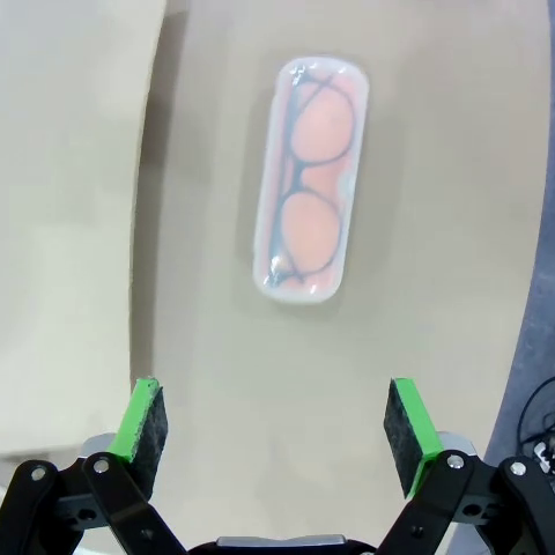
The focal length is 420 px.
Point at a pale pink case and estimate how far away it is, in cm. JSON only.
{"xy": [311, 179], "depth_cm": 28.6}
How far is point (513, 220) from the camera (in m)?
0.300
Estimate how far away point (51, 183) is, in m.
0.216
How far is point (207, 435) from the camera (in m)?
0.329
